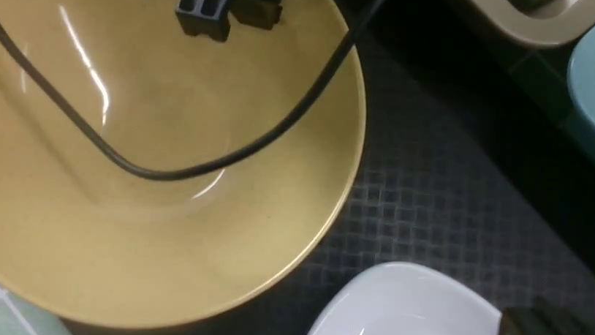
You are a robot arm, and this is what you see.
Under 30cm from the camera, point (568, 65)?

nope

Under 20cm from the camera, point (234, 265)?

nope

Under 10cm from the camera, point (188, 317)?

nope

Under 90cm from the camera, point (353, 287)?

yep

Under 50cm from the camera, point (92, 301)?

yep

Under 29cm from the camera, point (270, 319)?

nope

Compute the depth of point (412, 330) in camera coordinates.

37.3cm

